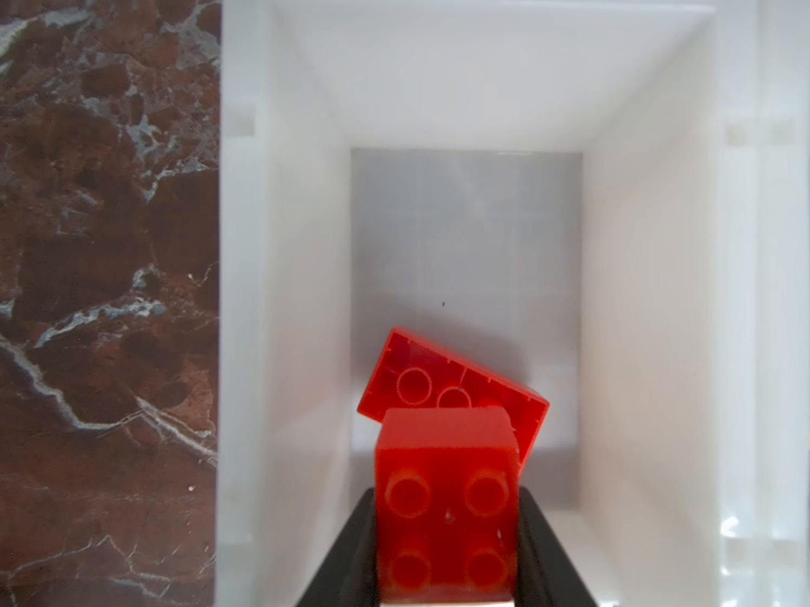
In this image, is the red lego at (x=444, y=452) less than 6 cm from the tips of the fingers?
Yes.
